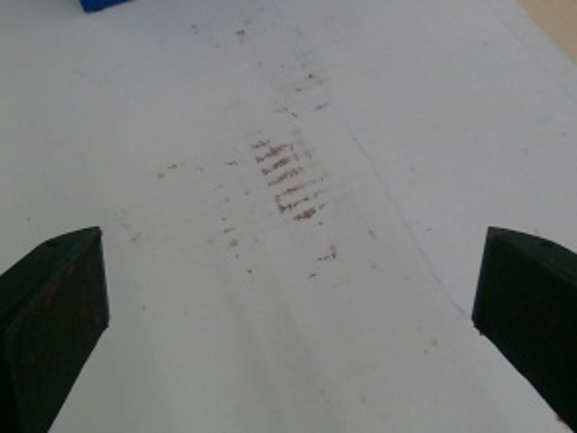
What's the distance from my viewpoint to pixel <342, 259>? -> Roughly 0.296 m.
Where along the depth axis is pixel <405, 283>, counting from the camera? -> Roughly 0.292 m.
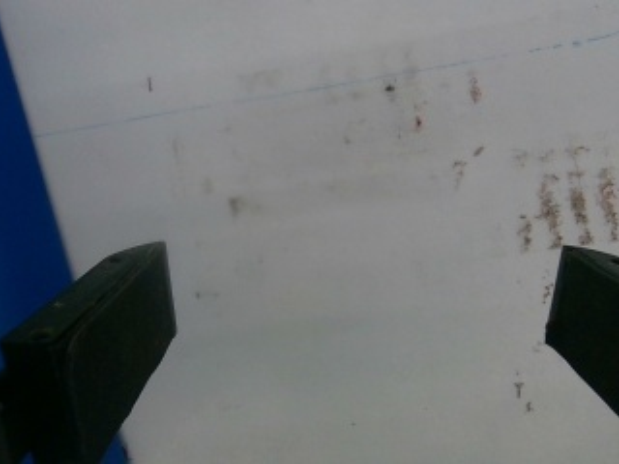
What's the distance from my viewpoint to pixel <486, 443>? -> Roughly 0.185 m.
Where along the depth axis is pixel <260, 165>, counting from the camera? -> Roughly 0.170 m.
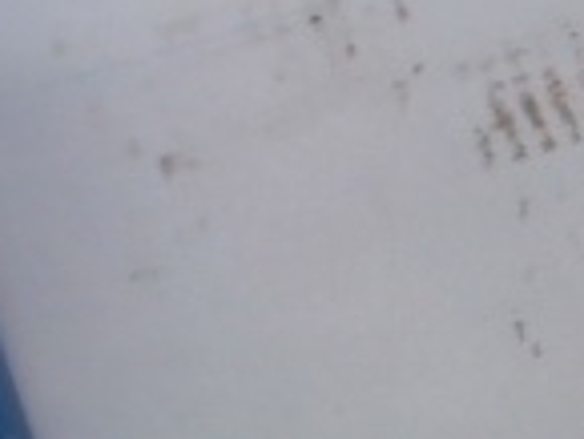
What's the distance from my viewpoint to pixel <267, 332>? -> Roughly 0.324 m.
Where along the depth axis is pixel <529, 279>, counting from the camera? -> Roughly 0.338 m.
